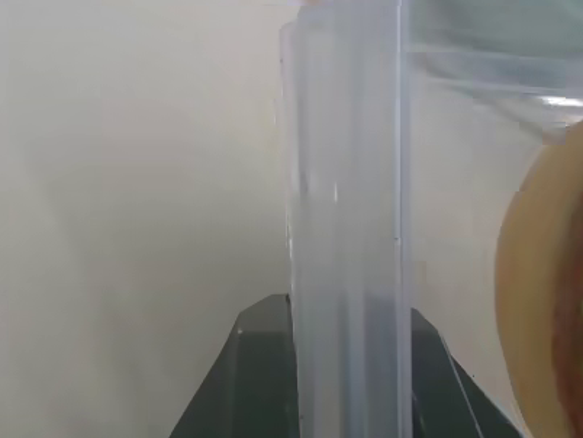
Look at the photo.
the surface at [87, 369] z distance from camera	0.132 m
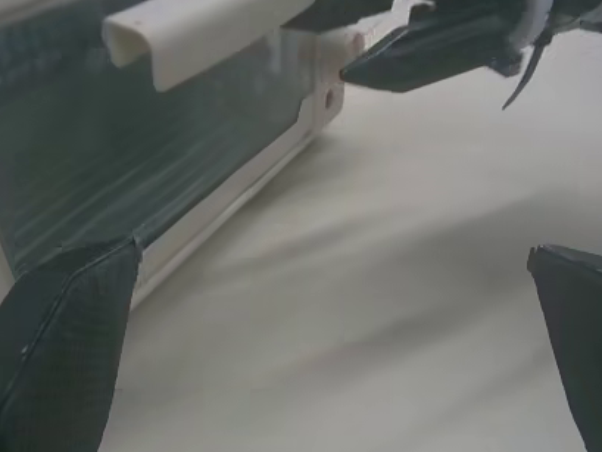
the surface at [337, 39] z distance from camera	0.372 m
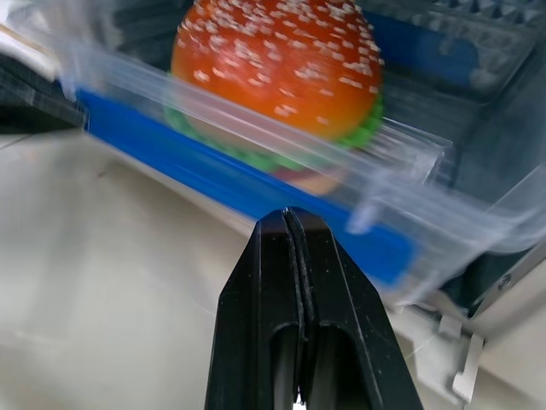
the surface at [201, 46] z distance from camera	0.140 m
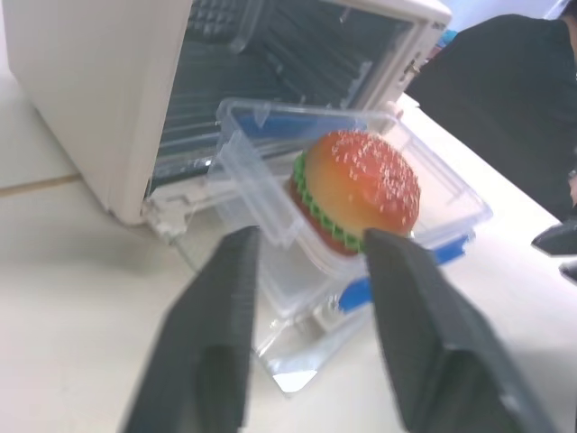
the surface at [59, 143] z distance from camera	0.244 m
